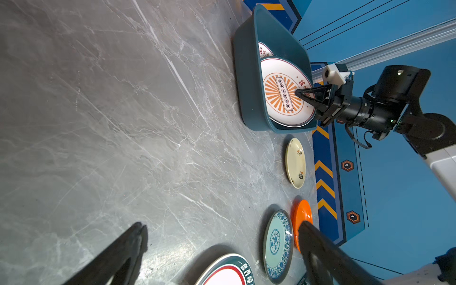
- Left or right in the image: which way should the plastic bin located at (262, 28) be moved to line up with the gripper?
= left
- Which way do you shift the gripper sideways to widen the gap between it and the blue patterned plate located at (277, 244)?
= left
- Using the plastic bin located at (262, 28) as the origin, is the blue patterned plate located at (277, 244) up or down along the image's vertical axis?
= down
